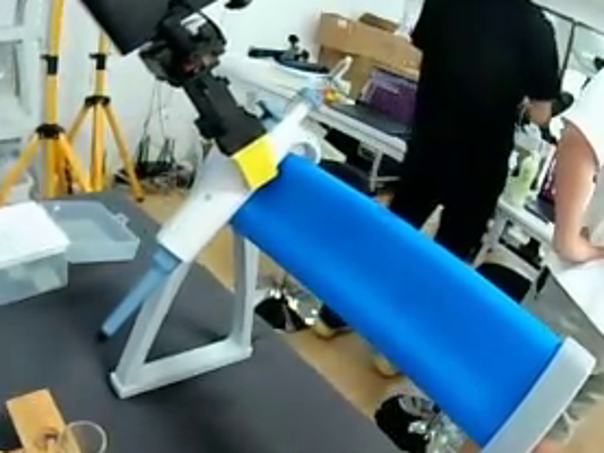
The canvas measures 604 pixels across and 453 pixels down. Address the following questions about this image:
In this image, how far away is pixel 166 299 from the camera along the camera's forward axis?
38.0 centimetres

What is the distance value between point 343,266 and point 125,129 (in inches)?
98.93

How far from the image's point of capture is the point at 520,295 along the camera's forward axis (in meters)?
1.380

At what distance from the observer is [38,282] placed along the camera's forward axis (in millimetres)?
490

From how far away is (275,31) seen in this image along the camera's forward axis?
299.1 cm

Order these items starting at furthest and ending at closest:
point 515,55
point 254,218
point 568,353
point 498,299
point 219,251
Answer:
point 219,251 → point 515,55 → point 254,218 → point 498,299 → point 568,353

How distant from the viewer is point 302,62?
7.774ft

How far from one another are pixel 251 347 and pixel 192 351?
79mm

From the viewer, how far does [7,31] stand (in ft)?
4.506

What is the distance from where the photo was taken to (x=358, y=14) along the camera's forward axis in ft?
11.427

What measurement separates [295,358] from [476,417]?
33.8 cm

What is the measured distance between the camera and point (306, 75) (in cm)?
219.3

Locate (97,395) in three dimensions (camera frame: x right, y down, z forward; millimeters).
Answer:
(-197, 164, 395)

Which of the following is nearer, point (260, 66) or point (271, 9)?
point (260, 66)

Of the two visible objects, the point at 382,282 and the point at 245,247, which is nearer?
the point at 382,282

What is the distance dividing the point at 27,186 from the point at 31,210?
145.9 cm

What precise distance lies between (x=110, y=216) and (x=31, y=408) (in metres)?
0.394

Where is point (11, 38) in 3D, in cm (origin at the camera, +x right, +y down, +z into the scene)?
(-103.2, -77.9, 140.5)

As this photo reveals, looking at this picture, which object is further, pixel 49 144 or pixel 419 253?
pixel 49 144

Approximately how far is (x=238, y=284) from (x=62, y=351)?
0.205 m

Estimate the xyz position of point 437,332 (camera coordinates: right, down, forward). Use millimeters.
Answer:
(74, 52, 234)

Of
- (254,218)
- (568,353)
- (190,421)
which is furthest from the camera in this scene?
(190,421)

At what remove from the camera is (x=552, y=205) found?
5.574 feet
